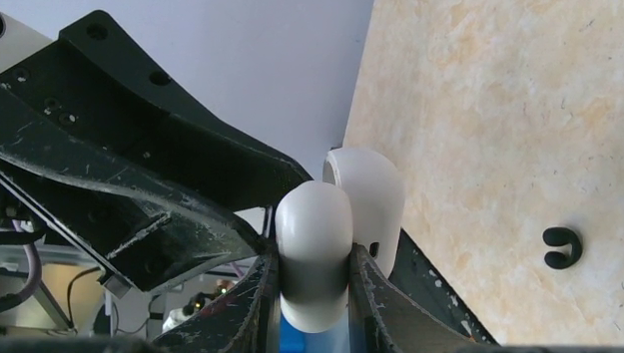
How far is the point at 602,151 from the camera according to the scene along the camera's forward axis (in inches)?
9.82

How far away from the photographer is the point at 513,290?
30.6cm

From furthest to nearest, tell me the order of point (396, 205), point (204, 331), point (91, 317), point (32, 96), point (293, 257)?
1. point (91, 317)
2. point (32, 96)
3. point (396, 205)
4. point (293, 257)
5. point (204, 331)

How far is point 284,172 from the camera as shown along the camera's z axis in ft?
0.50

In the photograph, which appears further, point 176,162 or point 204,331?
point 176,162

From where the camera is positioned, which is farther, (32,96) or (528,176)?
(528,176)

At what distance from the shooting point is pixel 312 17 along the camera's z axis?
785 millimetres

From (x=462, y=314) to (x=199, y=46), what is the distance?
2.070 ft

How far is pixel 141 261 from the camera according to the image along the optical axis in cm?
17.9

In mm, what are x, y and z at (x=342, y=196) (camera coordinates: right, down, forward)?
(9, 6, 128)

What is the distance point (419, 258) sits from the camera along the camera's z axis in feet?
1.49

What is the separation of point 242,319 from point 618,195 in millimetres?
241

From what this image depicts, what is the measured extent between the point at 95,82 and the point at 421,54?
0.43 m

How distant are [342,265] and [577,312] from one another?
199mm

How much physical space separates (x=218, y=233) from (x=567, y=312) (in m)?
0.23

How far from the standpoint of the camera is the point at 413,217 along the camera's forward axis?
483 millimetres

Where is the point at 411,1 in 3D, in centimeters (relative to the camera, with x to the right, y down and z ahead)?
(13.4, -23.4, 57.8)

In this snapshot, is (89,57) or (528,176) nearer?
(89,57)

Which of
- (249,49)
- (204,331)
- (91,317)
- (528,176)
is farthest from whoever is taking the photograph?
(91,317)

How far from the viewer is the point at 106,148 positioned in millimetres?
177

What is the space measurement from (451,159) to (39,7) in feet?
2.30

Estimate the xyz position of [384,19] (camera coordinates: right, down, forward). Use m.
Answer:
(0.115, -0.245, 0.678)

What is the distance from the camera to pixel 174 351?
0.07m
